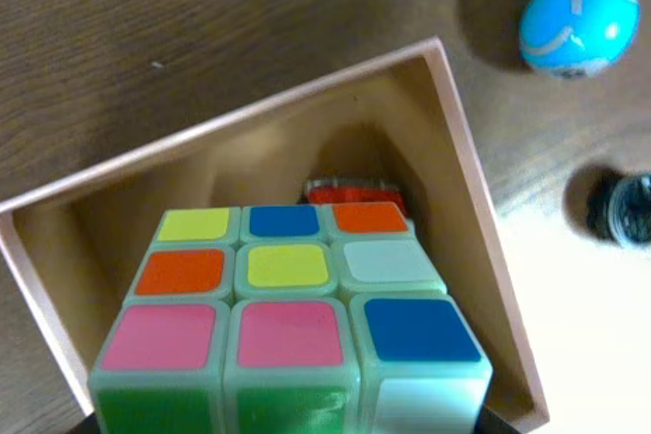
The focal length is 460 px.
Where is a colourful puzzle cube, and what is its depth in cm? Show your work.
Location: (292, 370)
Edges: (223, 383), (358, 379)
Apparent span = √((358 - 223)² + (383 - 379)²) = 135 px
Real span ≈ 1.9 cm
Depth = focal length · real span / apparent span = 460 · 1.9 / 135 = 6.5 cm
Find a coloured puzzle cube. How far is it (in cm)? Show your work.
Location: (159, 365)
Edges: (90, 386), (220, 386)
Apparent span = 220 - 90 = 130 px
Real span ≈ 1.8 cm
Depth = focal length · real span / apparent span = 460 · 1.8 / 130 = 6.4 cm
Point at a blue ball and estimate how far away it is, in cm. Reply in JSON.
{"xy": [580, 21], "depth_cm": 25.0}
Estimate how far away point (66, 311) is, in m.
0.18
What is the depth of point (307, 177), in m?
0.28
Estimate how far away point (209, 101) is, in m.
0.27
